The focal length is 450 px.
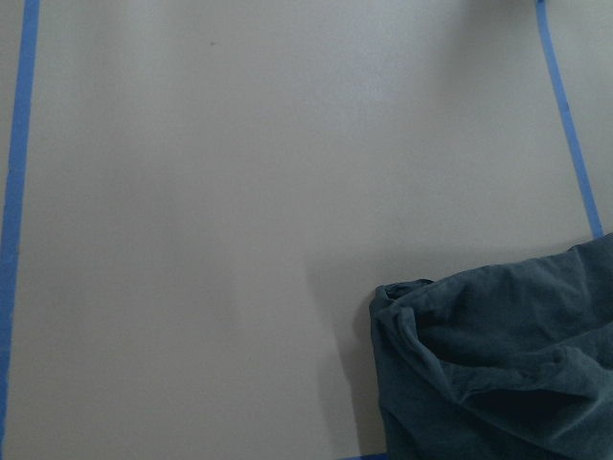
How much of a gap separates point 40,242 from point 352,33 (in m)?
0.26

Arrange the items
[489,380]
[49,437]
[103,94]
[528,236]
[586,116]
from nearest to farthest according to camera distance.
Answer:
[49,437]
[489,380]
[103,94]
[528,236]
[586,116]

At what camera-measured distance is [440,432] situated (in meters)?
0.27

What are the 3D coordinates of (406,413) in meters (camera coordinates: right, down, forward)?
(0.059, 0.108, 0.265)

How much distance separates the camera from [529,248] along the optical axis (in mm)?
321

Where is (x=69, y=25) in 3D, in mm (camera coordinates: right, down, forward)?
(-164, -143, 306)

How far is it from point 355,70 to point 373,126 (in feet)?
0.15

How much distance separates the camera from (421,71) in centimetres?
34.6

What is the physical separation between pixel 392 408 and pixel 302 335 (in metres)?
0.07

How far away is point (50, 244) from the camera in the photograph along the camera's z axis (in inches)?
10.45

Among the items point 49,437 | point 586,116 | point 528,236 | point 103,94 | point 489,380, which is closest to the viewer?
point 49,437

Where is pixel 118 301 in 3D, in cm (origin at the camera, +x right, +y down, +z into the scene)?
(-11.2, 4.1, 26.4)

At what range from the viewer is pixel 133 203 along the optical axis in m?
0.28

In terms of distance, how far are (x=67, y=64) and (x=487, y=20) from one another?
32.6 centimetres

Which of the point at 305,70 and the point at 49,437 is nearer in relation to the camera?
the point at 49,437

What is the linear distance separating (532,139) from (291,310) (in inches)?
9.11

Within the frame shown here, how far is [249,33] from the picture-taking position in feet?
1.08

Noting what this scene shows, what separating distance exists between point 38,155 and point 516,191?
0.33 metres

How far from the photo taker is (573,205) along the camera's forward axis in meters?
0.34

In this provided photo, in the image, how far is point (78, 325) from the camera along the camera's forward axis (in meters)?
0.26

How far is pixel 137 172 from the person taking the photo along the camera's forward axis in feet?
0.94

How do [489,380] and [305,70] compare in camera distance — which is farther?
[305,70]

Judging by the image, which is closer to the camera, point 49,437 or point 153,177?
point 49,437
